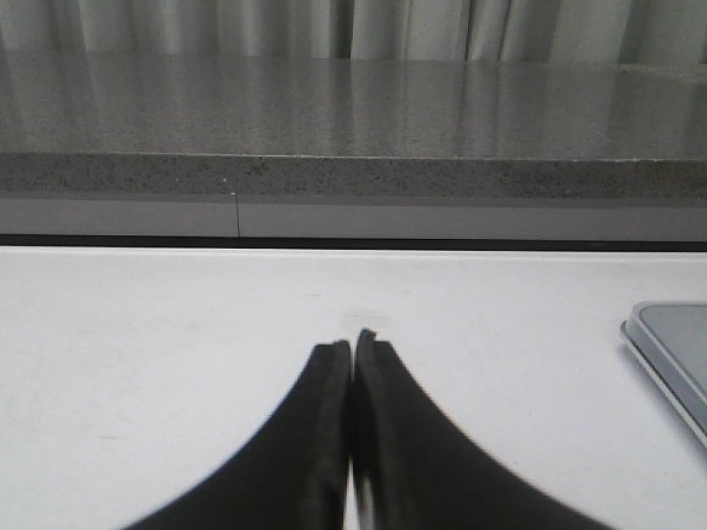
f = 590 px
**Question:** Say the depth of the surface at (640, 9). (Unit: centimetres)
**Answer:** Close to 113 cm.

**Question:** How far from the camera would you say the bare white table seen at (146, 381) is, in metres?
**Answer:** Estimated at 0.40 m.

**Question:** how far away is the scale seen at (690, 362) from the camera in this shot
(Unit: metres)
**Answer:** Roughly 0.37 m.

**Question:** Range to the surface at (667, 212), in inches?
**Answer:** Somewhere near 23 in.

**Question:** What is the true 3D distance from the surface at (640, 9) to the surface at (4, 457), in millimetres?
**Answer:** Just about 1234 mm.

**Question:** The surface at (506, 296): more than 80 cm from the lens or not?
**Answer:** No

